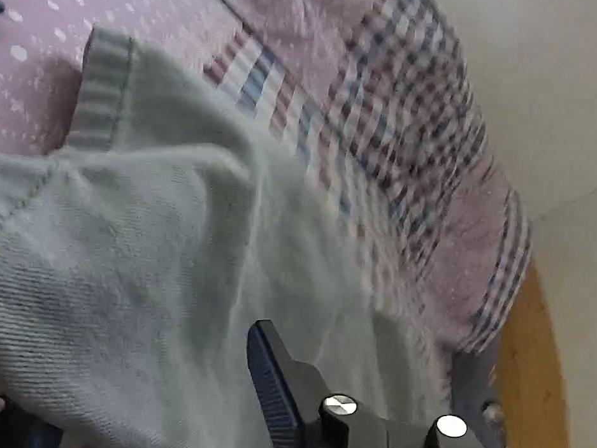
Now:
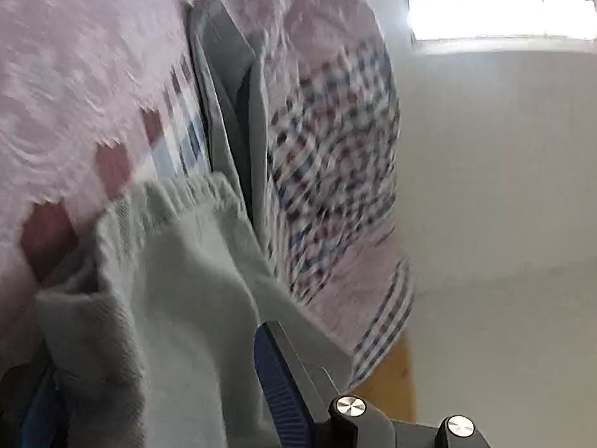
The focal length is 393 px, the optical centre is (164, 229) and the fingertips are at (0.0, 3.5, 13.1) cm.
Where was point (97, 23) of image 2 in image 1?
[50, 121]
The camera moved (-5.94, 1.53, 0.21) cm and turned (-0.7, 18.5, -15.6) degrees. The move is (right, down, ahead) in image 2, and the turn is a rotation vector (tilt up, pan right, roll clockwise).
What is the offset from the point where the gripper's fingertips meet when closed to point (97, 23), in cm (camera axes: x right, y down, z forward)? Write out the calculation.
In image 1: (50, 121)
Lens distortion: significant, but it mostly cancels in the depth
Without the rotation = (50, 121) rotated by (0.7, -18.5, 15.6) degrees = (-64, 49)
Disparity in x = -64 - 97 = -161 px
Pixels from centre = -64 - 164 = -228 px
Depth = (focal length · move right - pixels from centre · move ahead) / disparity = (393 · (-5.94) - (-228) · 0.21) / (-161) = (-2334.42 - (-47.88)) / (-161) = -2286.54 / (-161) = 14.2 cm
Right of the camera ≈ -2.8 cm
Down from the camera ≈ -8.4 cm
From the fingertips = (right, down, depth) - fingertips = (-2.8, -8.4, 14.2) - (0.0, 3.5, 13.1) = (-2.8, -11.9, 1.1) cm
Between the fingers? no
